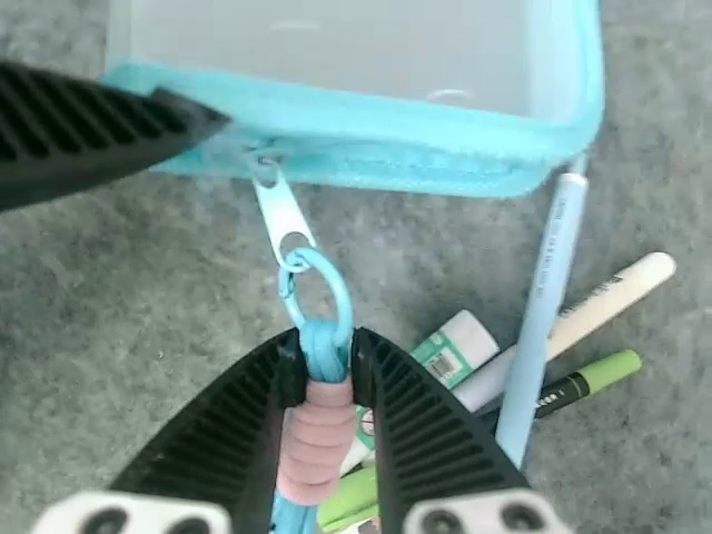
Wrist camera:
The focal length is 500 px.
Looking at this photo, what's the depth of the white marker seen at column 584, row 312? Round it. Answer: 8 inches.
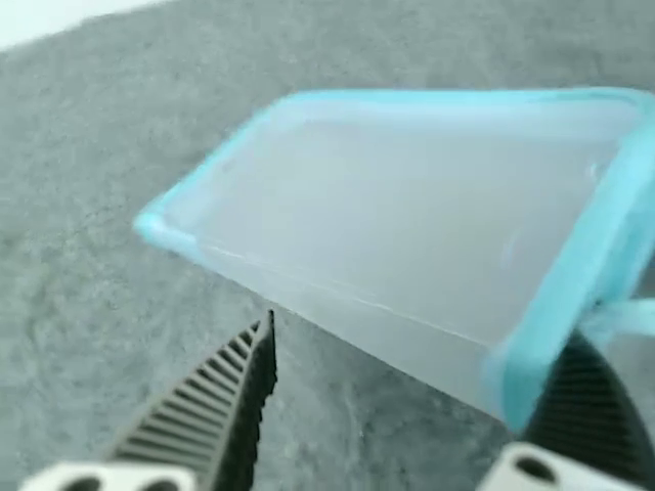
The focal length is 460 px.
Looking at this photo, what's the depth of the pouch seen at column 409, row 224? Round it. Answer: 8 inches.
